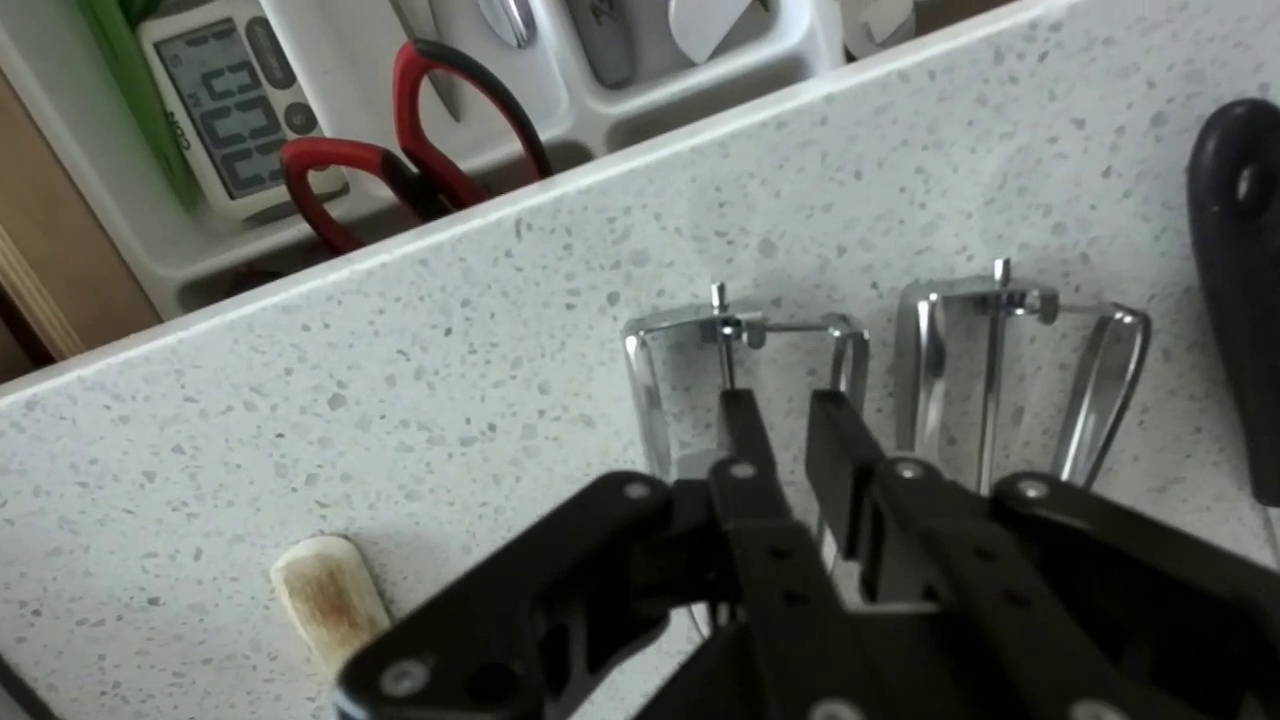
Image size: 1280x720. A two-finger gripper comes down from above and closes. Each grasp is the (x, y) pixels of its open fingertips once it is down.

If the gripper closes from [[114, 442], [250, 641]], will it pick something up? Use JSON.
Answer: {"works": false, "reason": "misses"}

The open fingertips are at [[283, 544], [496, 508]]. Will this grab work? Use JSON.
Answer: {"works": false, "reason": "finger_hits_object"}

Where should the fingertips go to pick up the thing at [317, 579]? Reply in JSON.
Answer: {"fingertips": [[264, 607], [406, 562]]}

